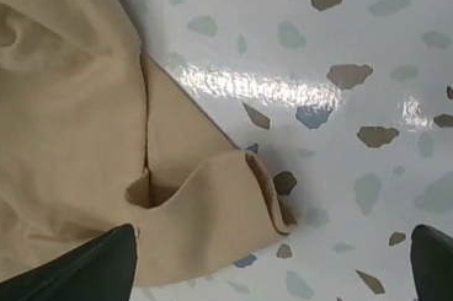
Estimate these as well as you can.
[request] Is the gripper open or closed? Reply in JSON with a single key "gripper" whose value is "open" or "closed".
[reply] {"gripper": "open"}
[request] Give me the fingertip distance to the tan t-shirt seen at x=35, y=111. A rough figure will do.
[reply] Estimated at 211 mm.
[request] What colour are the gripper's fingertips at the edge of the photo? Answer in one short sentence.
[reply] The gripper's fingertips are black.
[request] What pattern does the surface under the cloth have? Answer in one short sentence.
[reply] It has a terrazzo-like pattern of scattered irregular chips.
